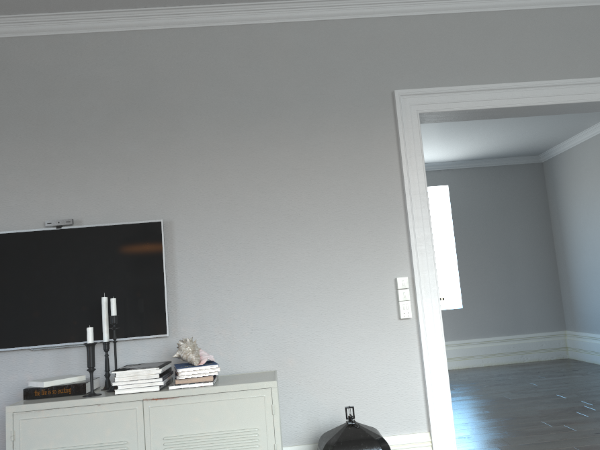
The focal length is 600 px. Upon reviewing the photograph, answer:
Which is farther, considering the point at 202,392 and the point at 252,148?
the point at 252,148

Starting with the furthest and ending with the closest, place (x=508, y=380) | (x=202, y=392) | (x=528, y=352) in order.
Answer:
(x=528, y=352), (x=508, y=380), (x=202, y=392)

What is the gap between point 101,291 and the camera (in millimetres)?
3102

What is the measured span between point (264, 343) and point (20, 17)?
2.19 m

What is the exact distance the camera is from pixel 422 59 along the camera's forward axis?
3.36 m

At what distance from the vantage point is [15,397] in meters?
3.06

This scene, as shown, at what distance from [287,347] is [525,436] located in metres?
2.14

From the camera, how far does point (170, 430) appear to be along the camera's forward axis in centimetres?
257

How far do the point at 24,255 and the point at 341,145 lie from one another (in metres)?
1.77

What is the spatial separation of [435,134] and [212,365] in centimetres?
456

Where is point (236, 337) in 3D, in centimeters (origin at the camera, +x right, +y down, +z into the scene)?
(-33, 59, 314)

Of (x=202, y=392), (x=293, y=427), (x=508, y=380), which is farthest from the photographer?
(x=508, y=380)

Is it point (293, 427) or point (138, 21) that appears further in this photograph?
point (138, 21)

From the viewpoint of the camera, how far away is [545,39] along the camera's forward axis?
11.2 ft

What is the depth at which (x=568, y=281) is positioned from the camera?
7.72 meters

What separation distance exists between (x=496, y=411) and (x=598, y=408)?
803 mm

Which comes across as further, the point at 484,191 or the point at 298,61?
the point at 484,191

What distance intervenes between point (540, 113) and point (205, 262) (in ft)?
7.03

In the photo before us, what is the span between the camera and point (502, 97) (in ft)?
10.9

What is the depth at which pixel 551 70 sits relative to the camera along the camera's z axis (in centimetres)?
339

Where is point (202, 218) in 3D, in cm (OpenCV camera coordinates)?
(-52, -3, 321)

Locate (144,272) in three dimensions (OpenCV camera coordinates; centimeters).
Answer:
(-81, 25, 312)

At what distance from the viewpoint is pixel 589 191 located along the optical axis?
7.02m
